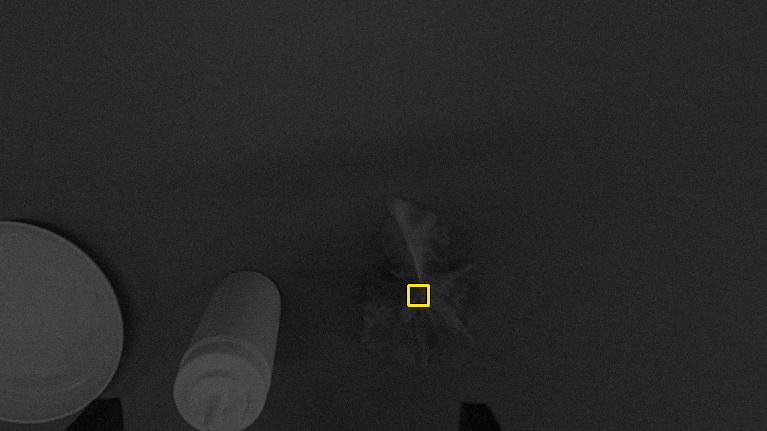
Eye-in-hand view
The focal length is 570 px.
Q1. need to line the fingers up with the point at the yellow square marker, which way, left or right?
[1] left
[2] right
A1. 2

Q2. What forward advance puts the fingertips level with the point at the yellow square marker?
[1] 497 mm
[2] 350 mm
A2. 2

